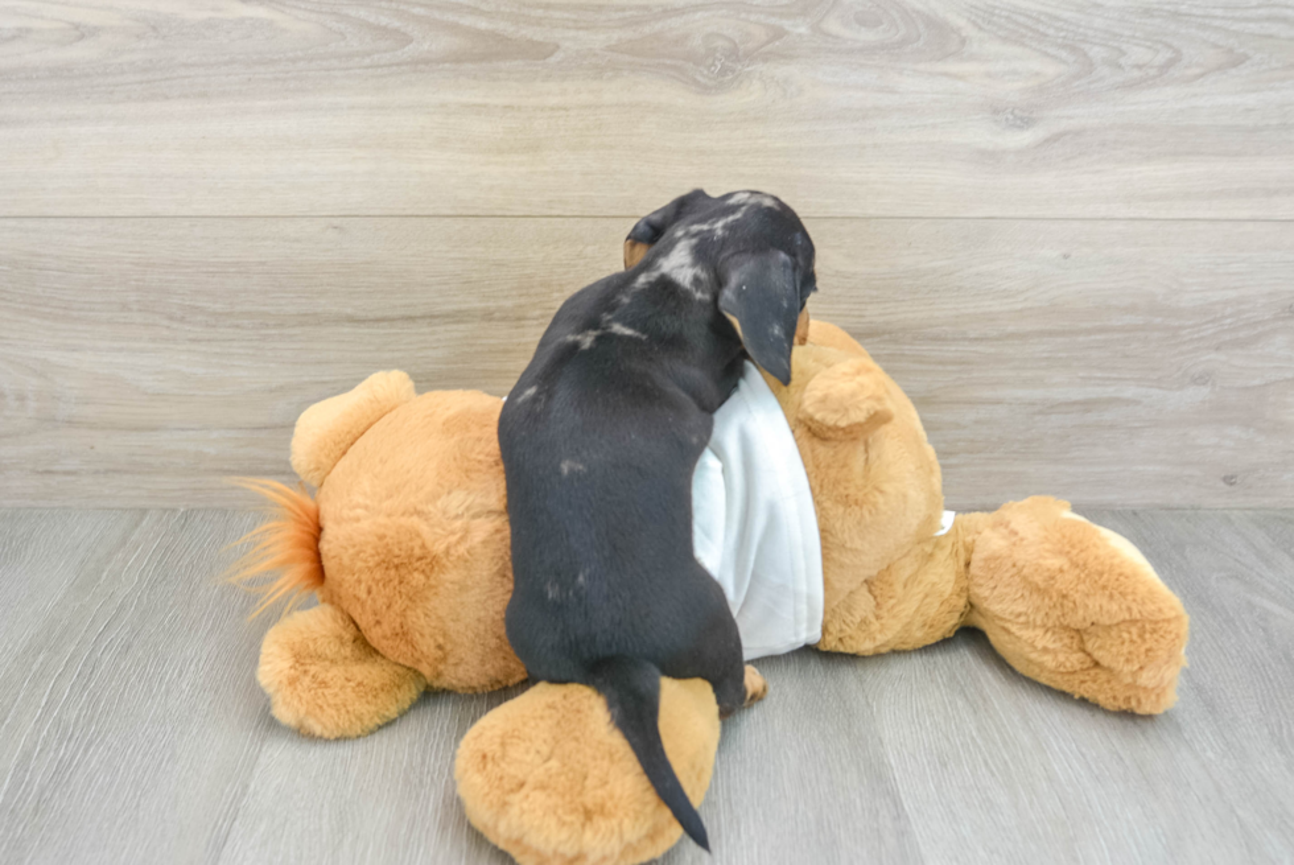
Width across the black and tan puppy at (642, 460), please. I need it in m.

0.091

I'd like the distance from the camera to the black and tan puppy at (642, 460). I need it in m.

0.556

